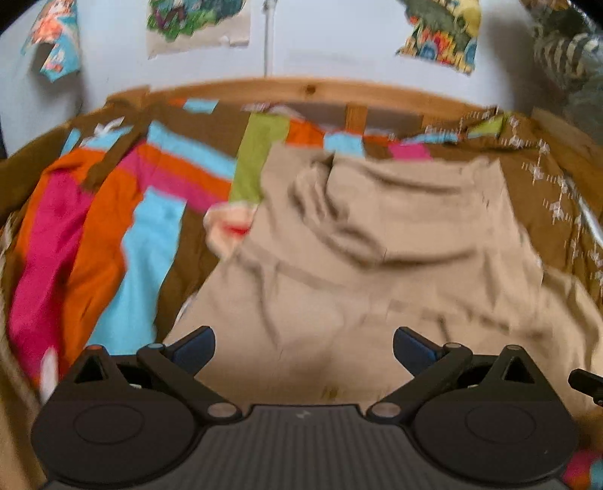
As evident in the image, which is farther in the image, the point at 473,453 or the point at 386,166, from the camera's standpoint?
the point at 386,166

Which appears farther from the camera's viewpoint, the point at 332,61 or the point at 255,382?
the point at 332,61

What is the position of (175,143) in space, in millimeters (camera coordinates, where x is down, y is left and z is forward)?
(-208, 227, 421)

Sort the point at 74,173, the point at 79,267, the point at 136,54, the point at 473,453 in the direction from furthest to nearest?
the point at 136,54, the point at 74,173, the point at 79,267, the point at 473,453

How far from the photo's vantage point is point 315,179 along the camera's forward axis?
37.0cm

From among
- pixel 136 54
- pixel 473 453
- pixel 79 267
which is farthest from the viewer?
pixel 136 54

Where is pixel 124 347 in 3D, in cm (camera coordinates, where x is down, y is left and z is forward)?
(8.2, 17.5, 22.2)

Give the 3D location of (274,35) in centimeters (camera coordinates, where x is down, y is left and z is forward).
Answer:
(-55.4, 7.8, 52.0)

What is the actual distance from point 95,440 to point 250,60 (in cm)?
76.0

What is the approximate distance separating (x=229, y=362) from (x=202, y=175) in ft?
1.01

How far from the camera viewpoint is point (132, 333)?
0.23 metres

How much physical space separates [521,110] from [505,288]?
713 millimetres

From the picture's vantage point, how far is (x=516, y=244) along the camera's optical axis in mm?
343

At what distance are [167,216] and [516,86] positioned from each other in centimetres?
96.0

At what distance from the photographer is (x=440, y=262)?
306 millimetres

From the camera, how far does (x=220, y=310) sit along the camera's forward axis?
29.3 centimetres

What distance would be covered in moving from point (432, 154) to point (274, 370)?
1.813ft

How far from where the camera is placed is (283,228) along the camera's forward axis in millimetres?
312

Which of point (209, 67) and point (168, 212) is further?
point (209, 67)

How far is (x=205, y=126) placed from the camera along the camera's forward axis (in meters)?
0.46

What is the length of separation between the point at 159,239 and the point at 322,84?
500mm

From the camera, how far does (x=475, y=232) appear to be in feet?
1.15

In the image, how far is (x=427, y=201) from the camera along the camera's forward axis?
0.39 m
